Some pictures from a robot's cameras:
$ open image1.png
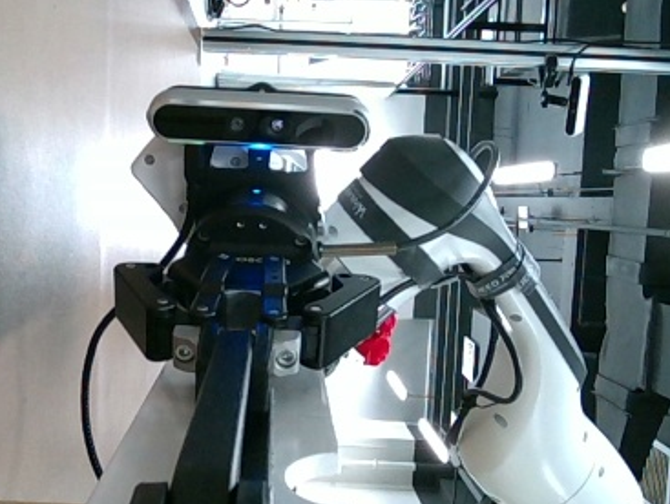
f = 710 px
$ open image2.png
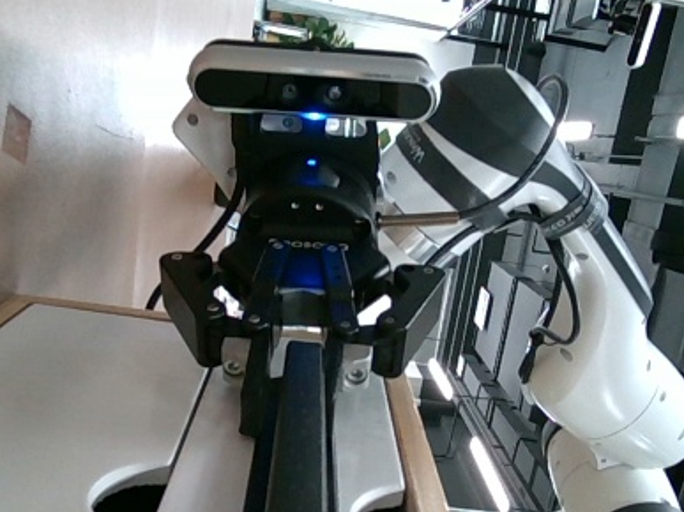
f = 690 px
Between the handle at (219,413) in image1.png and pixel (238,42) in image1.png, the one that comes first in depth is the handle at (219,413) in image1.png.
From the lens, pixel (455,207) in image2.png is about 475 millimeters away.
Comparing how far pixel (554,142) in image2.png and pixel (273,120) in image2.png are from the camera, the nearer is pixel (273,120) in image2.png.
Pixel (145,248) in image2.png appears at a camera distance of 678 millimeters.
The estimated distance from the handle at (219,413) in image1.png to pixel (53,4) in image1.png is 429 millimeters.
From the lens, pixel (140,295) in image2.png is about 681 millimeters away.
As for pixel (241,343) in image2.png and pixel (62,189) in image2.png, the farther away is pixel (62,189) in image2.png.
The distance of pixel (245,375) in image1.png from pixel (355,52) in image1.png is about 1306 millimeters.
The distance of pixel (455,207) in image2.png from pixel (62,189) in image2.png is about 254 millimeters.
